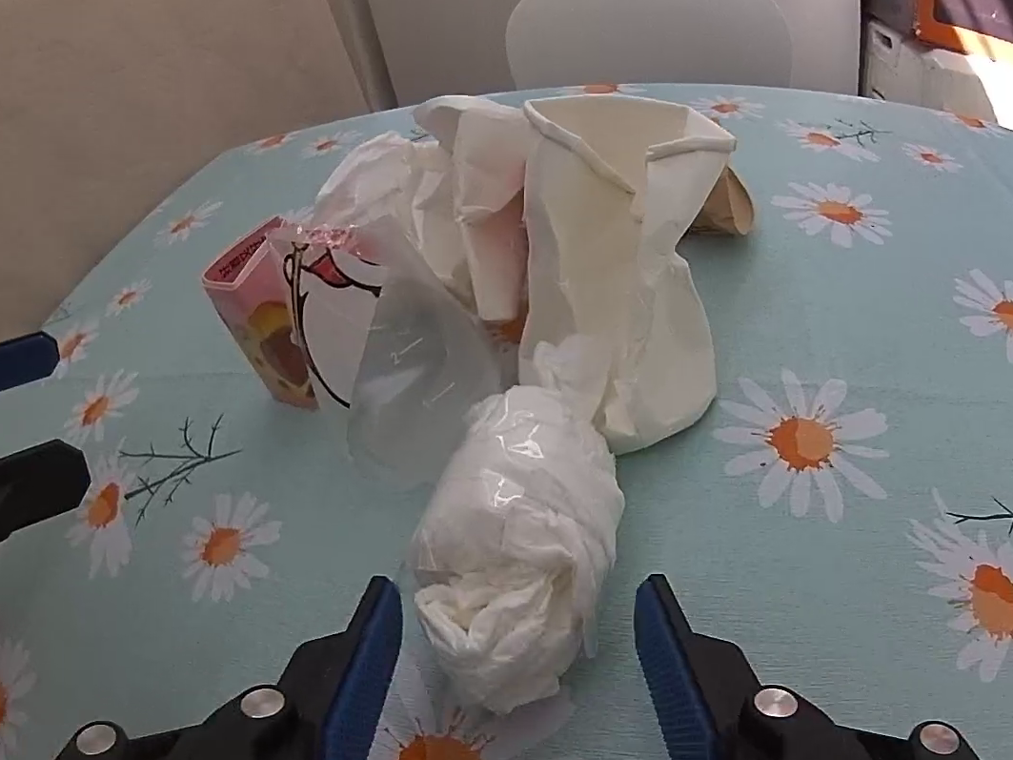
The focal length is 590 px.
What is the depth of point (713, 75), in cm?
64.4
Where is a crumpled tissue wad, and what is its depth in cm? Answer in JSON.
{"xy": [521, 562], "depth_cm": 10.7}
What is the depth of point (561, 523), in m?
0.110
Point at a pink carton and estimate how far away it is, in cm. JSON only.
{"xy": [255, 324], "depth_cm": 17.4}
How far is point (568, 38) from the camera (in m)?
0.664
